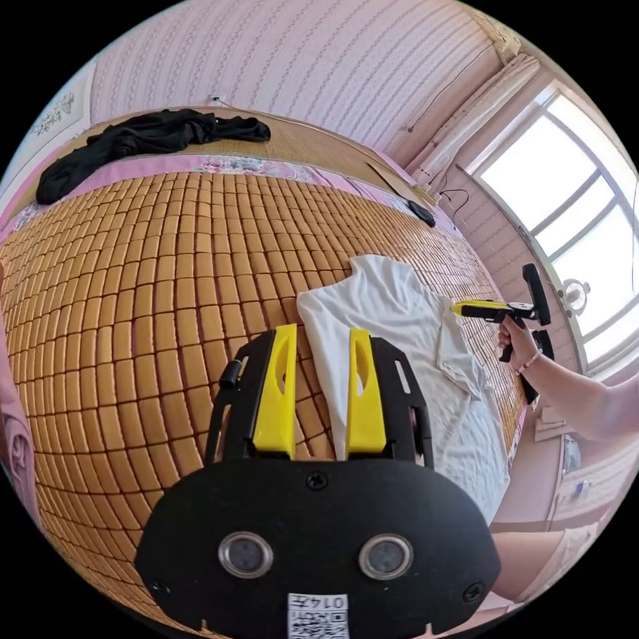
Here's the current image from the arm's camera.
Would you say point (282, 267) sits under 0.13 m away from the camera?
No.
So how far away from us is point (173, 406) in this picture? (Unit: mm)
Looks like 126 mm.
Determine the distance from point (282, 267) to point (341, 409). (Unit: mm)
They're about 180 mm apart.
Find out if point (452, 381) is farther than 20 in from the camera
No.
